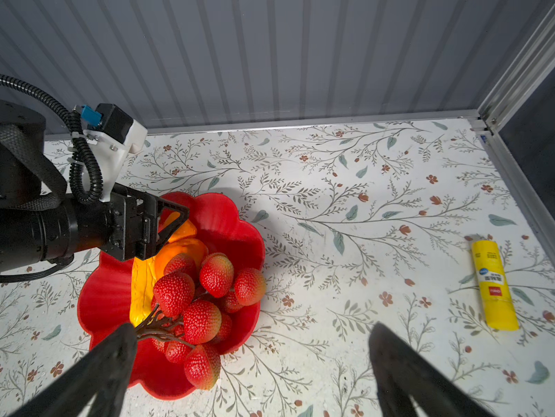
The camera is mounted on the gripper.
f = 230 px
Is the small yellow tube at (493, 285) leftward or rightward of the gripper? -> right
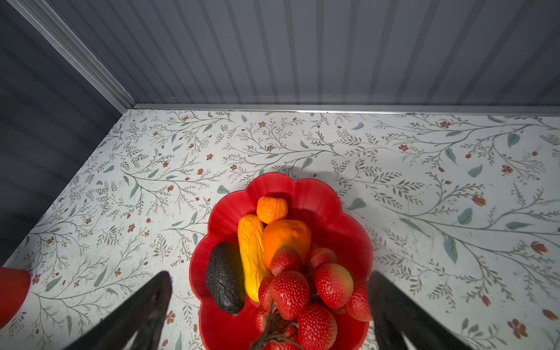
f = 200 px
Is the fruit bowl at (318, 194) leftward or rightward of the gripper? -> right
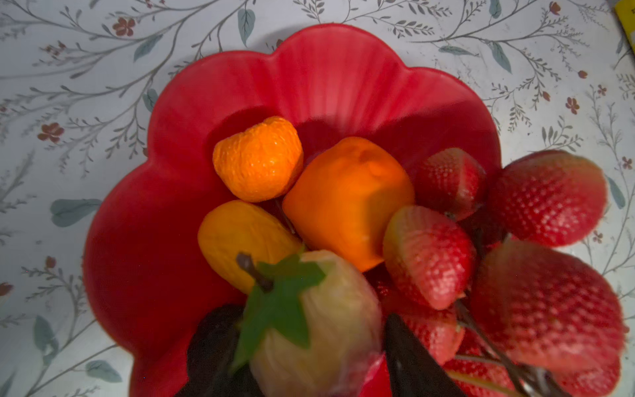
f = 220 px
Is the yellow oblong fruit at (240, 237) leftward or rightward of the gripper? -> left
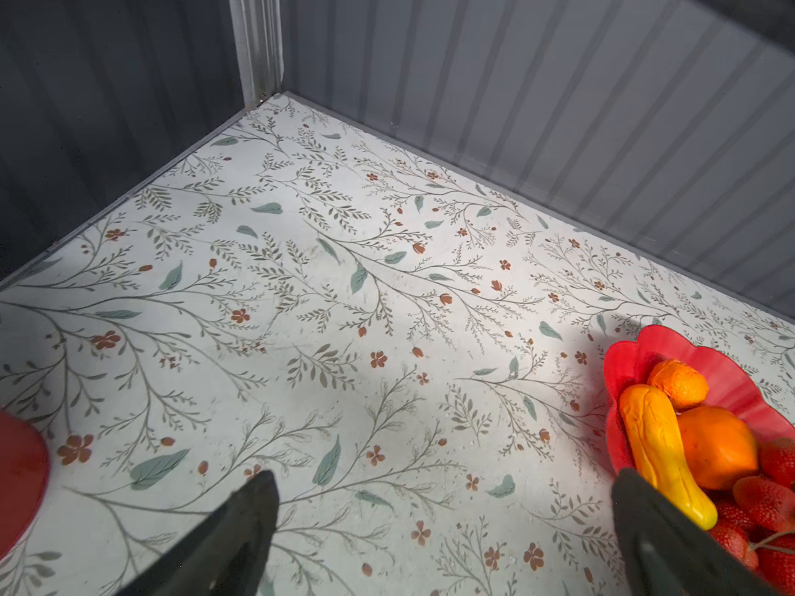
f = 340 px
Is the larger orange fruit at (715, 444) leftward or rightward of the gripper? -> right
